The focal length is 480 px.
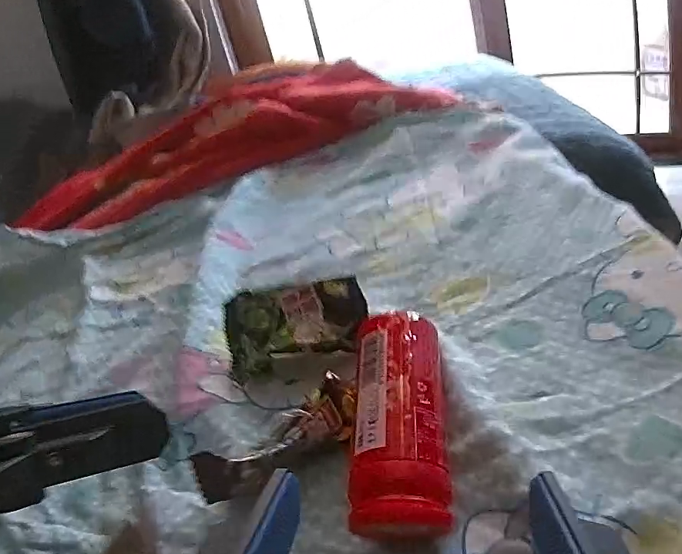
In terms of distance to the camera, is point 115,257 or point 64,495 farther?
point 115,257

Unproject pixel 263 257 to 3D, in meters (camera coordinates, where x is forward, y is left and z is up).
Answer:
(0.329, 0.054, 0.014)

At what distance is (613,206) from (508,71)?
3.081 ft

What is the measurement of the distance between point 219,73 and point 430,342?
149.5 centimetres

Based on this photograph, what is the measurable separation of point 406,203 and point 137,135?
3.423 feet

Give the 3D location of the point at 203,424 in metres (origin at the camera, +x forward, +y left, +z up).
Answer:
(0.203, 0.065, -0.065)

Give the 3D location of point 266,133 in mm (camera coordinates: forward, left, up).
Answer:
(489, 82, 155)

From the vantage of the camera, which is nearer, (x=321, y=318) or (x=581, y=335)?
(x=581, y=335)

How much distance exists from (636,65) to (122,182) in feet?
5.938

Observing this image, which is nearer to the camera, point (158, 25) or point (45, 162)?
point (158, 25)

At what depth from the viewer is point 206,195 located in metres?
0.452

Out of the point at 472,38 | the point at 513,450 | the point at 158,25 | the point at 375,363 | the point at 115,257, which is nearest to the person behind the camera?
the point at 513,450

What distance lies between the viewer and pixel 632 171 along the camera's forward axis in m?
0.617

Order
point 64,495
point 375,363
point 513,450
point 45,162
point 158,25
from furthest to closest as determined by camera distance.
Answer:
point 45,162 → point 158,25 → point 64,495 → point 375,363 → point 513,450

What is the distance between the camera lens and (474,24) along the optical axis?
1.440 meters

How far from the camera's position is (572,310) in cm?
20.8

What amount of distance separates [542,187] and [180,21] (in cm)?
118.9

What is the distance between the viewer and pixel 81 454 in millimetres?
118

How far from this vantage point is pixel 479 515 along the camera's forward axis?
0.138m

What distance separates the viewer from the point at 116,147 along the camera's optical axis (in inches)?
45.81

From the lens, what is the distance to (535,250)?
25.3 centimetres

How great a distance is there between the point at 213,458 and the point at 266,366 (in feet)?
0.206

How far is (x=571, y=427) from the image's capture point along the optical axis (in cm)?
15.5
